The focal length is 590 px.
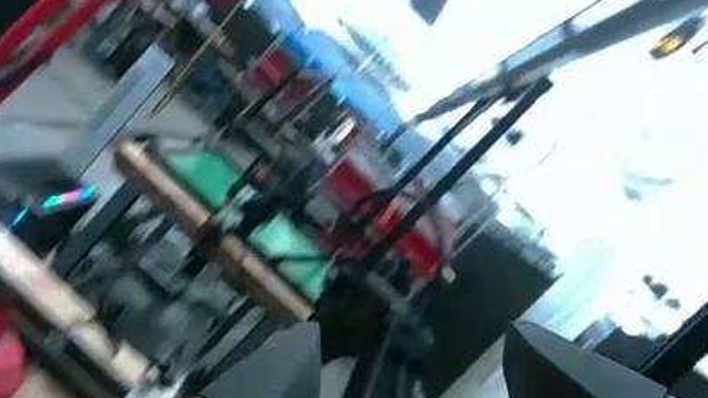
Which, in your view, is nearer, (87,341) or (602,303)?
(87,341)

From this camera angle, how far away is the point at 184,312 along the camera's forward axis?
2.79 m

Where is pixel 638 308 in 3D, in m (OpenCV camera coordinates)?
(2.309, 0.891, 4.601)

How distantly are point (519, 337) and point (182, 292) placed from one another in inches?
115.82

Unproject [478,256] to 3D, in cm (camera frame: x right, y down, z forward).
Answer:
(111.9, 52.4, 520.3)

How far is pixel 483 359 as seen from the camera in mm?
5126

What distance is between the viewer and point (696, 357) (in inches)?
26.84

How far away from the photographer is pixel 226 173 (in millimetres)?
2549

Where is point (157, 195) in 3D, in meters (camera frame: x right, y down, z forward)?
(-0.589, -0.008, 1.771)

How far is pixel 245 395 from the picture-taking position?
0.236 ft

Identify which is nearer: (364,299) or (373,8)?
(364,299)

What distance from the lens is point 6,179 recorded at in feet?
5.78

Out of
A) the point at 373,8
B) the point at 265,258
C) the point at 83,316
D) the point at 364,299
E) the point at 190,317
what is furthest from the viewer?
the point at 373,8

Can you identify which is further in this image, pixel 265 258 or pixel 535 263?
pixel 535 263

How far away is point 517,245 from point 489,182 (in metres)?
0.61

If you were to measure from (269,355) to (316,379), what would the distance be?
1.2 centimetres

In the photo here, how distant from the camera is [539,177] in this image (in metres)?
5.13

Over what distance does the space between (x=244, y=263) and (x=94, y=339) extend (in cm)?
98.2

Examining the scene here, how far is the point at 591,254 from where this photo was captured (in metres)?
4.82

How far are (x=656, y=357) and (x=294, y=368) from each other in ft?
2.42

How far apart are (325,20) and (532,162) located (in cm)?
229.1

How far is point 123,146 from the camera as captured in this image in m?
1.79

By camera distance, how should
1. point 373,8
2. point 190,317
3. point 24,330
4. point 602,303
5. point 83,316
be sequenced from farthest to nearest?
point 373,8
point 602,303
point 190,317
point 83,316
point 24,330
